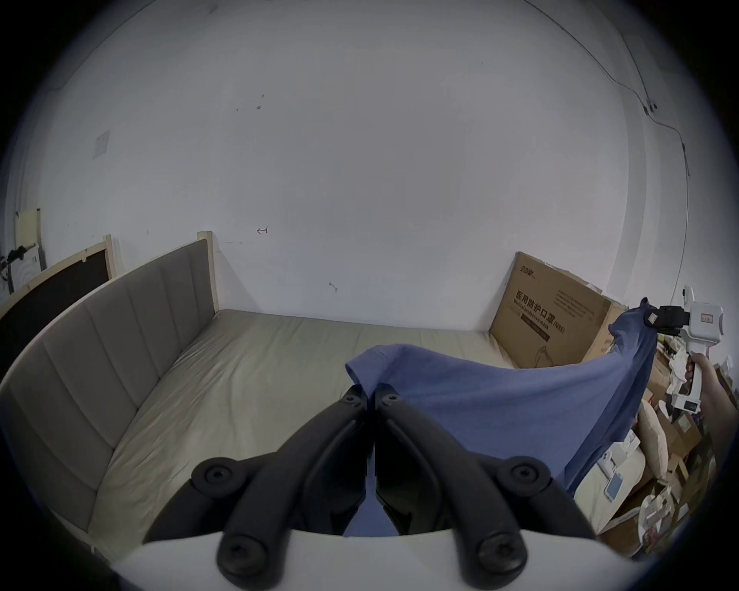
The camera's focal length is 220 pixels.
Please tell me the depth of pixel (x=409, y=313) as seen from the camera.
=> Maybe 1066 mm.
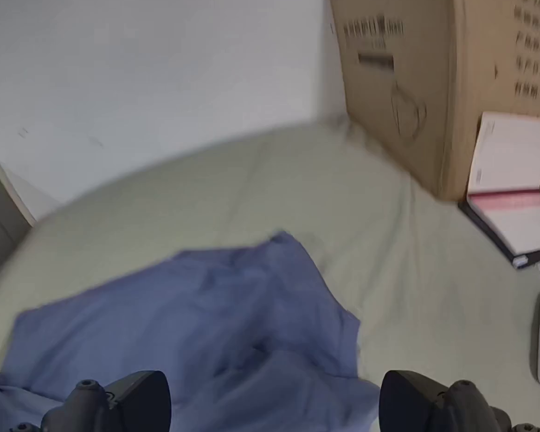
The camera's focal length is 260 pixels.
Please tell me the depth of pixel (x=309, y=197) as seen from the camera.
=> Maybe 473 mm.
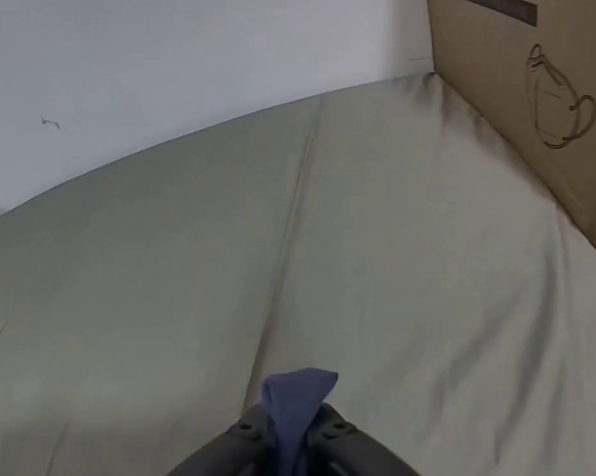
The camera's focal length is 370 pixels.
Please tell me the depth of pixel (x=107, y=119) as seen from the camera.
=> Maybe 774 mm.
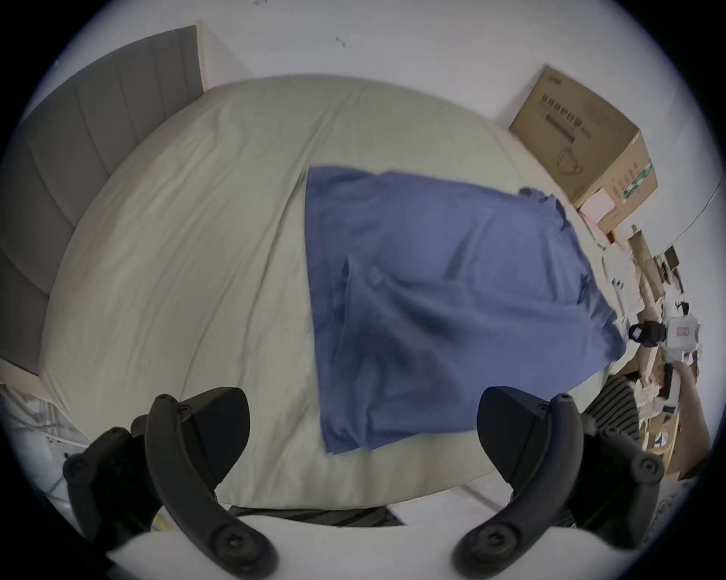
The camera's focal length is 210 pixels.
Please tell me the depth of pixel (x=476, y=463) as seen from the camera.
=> Maybe 155 mm.
